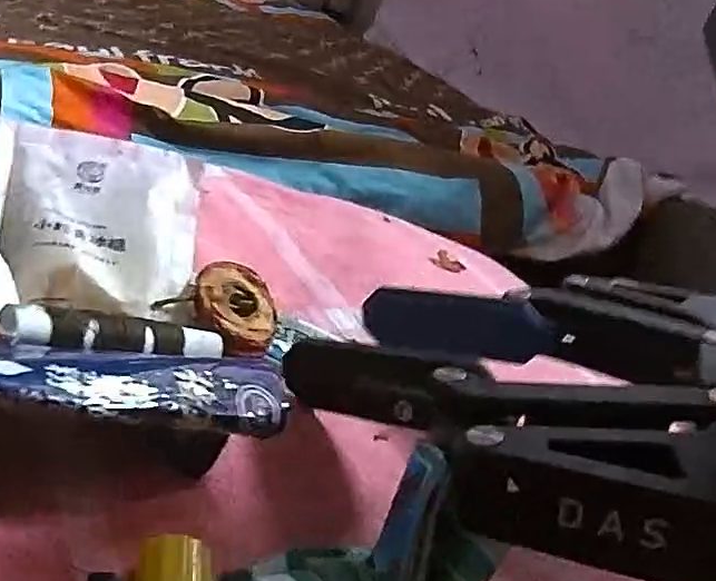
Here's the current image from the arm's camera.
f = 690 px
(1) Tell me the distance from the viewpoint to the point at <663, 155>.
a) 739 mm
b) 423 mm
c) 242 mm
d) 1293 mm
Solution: d
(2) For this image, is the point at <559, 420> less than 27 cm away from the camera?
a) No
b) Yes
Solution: b
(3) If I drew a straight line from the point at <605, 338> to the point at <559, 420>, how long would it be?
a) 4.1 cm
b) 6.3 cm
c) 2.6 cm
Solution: b
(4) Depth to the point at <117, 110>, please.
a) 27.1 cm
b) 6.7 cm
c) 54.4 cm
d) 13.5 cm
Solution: c
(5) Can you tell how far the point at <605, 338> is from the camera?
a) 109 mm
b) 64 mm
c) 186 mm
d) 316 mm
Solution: c
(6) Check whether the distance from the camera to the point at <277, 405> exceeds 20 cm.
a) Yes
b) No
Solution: b
